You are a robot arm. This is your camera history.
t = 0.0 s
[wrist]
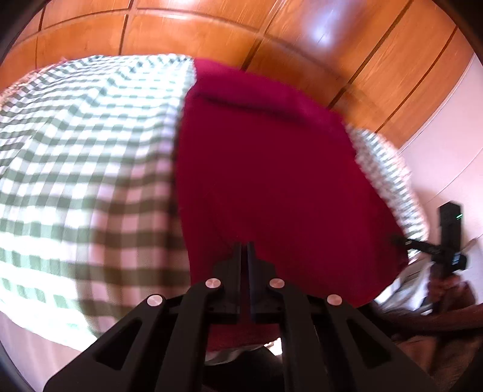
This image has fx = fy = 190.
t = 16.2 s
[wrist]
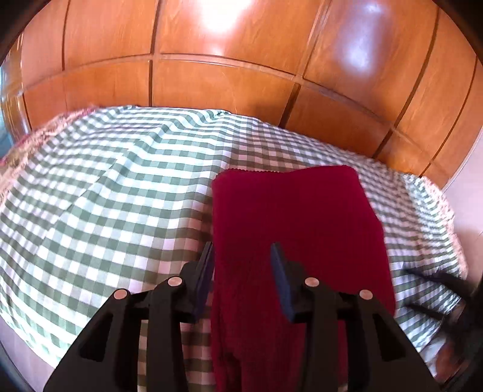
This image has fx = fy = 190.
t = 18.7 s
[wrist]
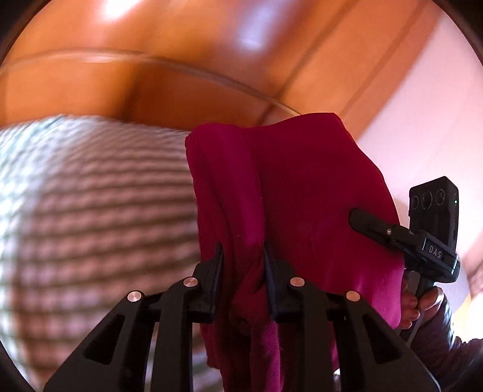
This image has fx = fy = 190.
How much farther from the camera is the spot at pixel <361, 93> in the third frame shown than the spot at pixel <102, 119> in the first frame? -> 43 centimeters.
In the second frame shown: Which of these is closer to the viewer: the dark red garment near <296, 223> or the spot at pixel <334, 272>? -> The spot at pixel <334, 272>.
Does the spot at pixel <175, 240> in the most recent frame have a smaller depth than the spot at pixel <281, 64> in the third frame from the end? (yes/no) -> Yes.
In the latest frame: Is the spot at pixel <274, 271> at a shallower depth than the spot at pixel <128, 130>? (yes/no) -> Yes.
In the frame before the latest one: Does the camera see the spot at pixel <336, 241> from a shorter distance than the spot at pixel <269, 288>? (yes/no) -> No.
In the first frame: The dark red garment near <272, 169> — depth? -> 22 centimeters.
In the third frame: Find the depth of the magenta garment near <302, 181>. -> 14 centimeters.
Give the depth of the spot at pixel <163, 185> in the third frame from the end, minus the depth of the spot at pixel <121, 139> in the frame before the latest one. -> -14 centimeters.
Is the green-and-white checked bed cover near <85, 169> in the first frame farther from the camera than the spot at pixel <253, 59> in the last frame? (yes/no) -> No.
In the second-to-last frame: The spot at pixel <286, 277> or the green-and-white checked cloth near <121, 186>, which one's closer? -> The spot at pixel <286, 277>.
